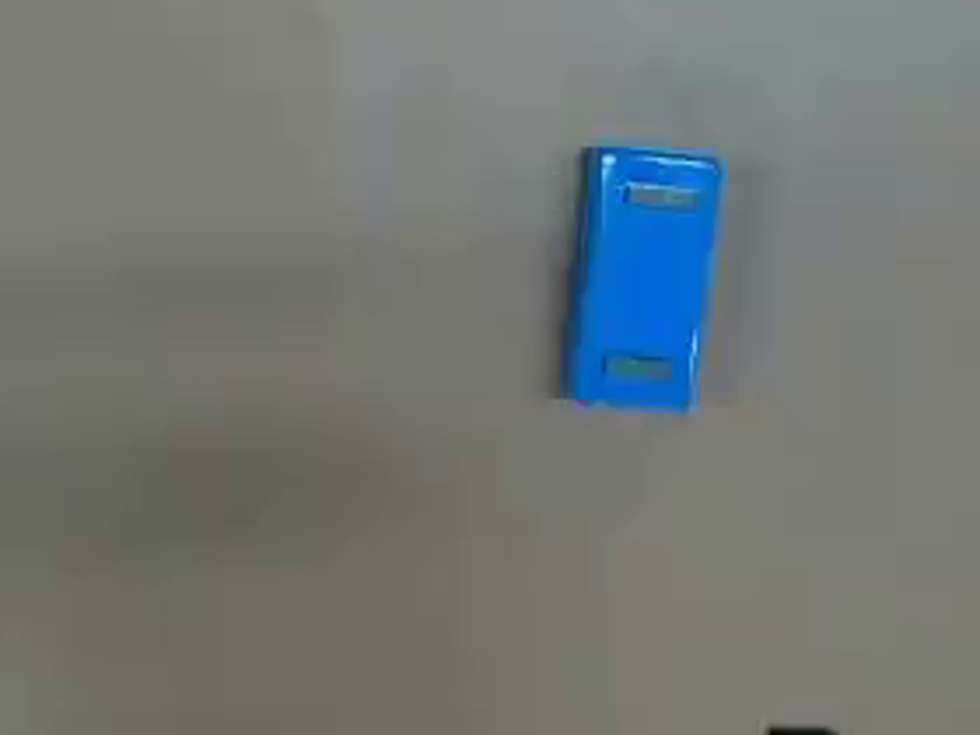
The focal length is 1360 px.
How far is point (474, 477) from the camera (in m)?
0.61
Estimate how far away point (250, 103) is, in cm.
59.0
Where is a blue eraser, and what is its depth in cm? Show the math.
Location: (645, 197)
Edges: (626, 405), (655, 147)
Size in pixels = √((655 - 626)² + (405 - 147)²) = 260 px
Actual size ≈ 10.9 cm
Depth = focal length · actual size / size in pixels = 1360 · 10.9 / 260 = 57.0 cm
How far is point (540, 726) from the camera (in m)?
0.62
